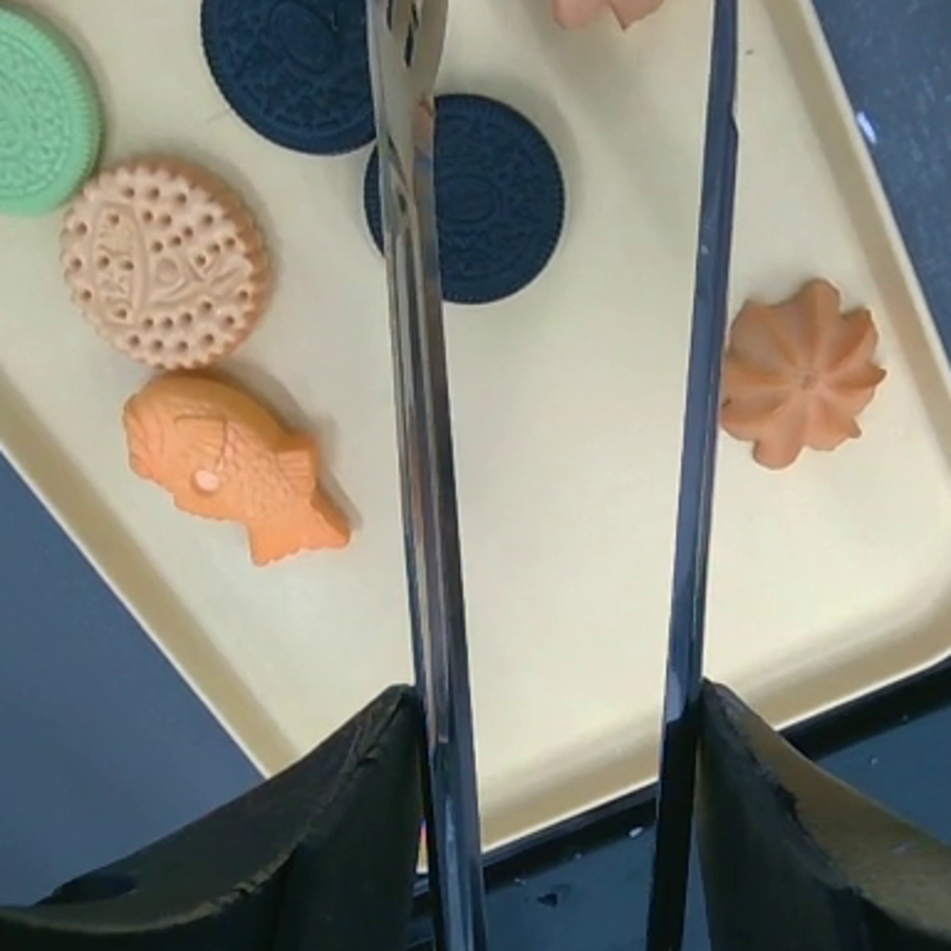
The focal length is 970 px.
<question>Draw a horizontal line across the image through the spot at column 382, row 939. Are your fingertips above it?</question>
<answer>yes</answer>
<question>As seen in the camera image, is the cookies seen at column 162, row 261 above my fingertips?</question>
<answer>yes</answer>
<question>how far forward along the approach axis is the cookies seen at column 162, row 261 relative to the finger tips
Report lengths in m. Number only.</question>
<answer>0.123</answer>
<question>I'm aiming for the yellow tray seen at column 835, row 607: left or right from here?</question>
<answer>right</answer>
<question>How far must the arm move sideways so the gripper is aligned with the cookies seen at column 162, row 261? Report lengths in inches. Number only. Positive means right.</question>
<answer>-3.7</answer>
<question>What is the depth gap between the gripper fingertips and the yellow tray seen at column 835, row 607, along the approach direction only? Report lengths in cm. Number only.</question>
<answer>9.1</answer>
